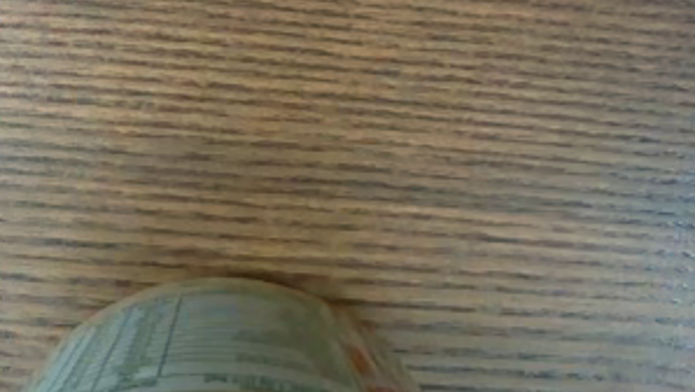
Question: please estimate depth for the spot at (x=395, y=355)
A rough figure will do.
Answer: 120mm

Question: please estimate depth for the spot at (x=302, y=234)
A rough figure will do.
Answer: 118mm

Question: please estimate depth for the spot at (x=427, y=283)
A rough figure will do.
Answer: 122mm

Question: please estimate depth for the spot at (x=82, y=283)
A rough figure will do.
Answer: 114mm

Question: please estimate depth for the spot at (x=623, y=346)
A rough figure will do.
Answer: 128mm

Question: please estimate depth for the spot at (x=190, y=17)
A rough figure will do.
Answer: 111mm

Question: At what distance from the camera does the spot at (x=481, y=24) appear? A rough figure will do.
Answer: 117mm

Question: In the actual world, the spot at (x=395, y=355) is how far from the spot at (x=623, y=346)? A rough figure will do.
Answer: 37mm

